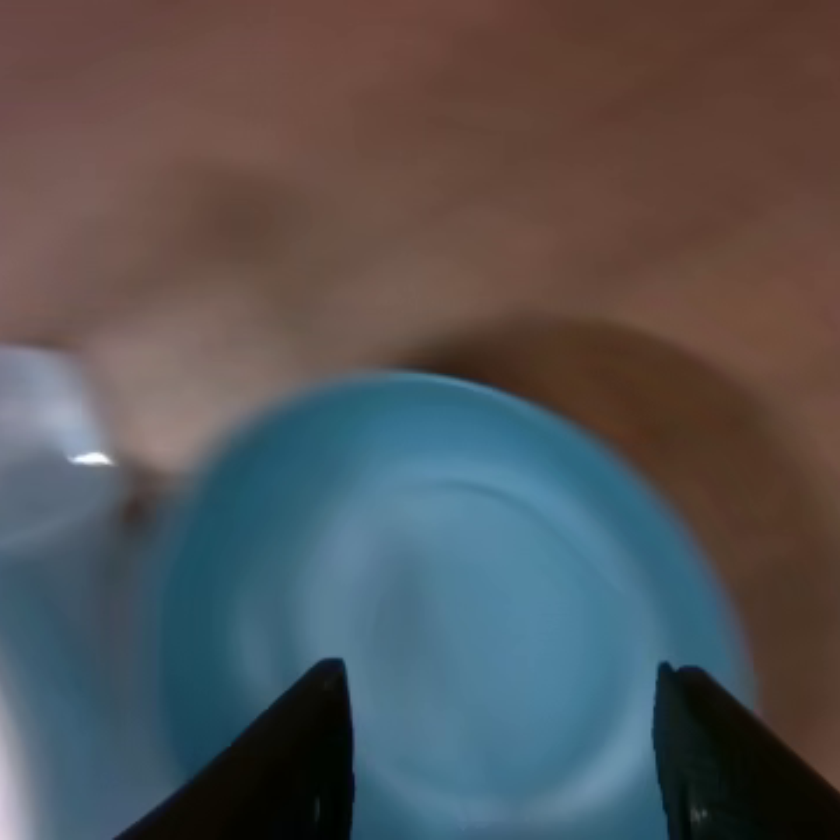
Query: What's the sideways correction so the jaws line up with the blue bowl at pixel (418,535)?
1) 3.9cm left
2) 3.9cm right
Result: 1
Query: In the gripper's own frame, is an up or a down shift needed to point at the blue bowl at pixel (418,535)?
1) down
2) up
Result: 1
